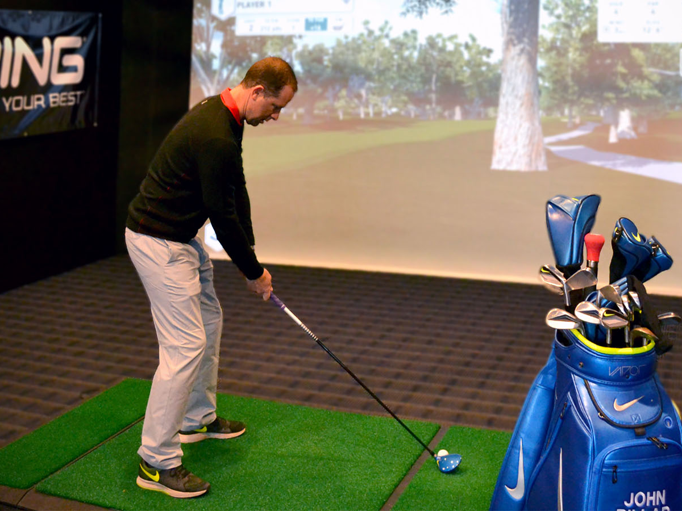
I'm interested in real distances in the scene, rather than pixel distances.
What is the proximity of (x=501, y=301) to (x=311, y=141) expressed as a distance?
1922 mm

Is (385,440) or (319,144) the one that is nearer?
(385,440)

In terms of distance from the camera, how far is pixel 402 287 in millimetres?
5487

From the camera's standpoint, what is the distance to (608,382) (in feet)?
6.63

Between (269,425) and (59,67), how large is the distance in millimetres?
3192

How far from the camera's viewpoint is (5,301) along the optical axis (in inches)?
191

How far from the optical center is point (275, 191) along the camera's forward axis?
615 centimetres

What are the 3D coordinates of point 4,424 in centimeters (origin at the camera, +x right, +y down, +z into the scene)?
(-131, 66, 320)

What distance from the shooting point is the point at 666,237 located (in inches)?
213

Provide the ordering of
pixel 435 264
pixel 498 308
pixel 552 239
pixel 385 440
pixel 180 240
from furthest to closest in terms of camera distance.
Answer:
pixel 435 264 > pixel 498 308 > pixel 385 440 > pixel 180 240 > pixel 552 239

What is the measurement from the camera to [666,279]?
5.44m

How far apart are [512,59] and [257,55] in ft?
6.03

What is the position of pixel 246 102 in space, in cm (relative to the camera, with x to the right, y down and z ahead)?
(-29, -47, 251)

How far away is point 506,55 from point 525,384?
2.68 meters

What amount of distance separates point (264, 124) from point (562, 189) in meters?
2.20

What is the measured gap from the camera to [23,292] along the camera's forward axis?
16.6 feet

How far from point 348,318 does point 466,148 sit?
174 cm

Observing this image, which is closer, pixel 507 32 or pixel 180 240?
pixel 180 240

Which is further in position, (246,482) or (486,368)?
(486,368)

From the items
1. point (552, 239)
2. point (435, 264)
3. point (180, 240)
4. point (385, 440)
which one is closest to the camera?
point (552, 239)

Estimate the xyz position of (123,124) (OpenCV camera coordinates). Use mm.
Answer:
(-1566, -946, 5932)

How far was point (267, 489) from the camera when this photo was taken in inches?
105

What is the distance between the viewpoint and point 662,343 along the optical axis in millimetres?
2012
